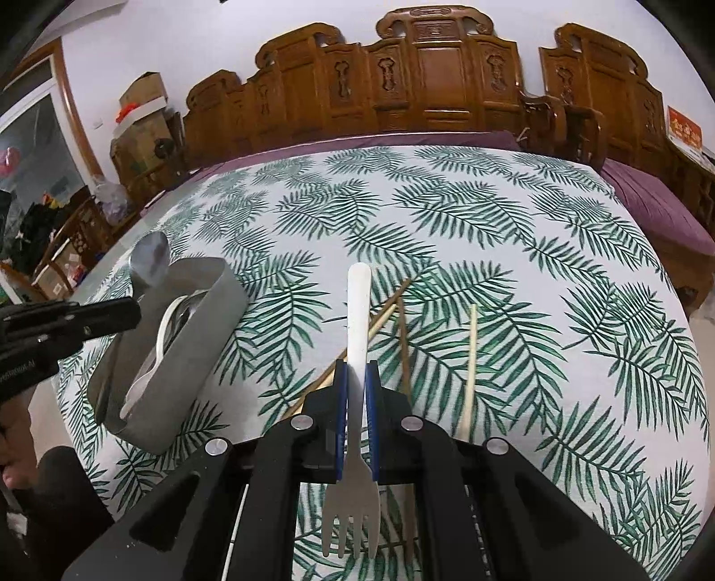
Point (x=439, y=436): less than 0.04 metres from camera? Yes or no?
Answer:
No.
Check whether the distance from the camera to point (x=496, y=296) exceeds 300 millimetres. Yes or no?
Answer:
No.
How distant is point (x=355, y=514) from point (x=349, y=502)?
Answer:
About 0.6 centimetres.
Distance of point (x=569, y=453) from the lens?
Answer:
About 12.2 centimetres.
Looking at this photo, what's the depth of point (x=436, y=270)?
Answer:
About 26.3 centimetres.
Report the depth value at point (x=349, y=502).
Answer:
About 9.3 centimetres.
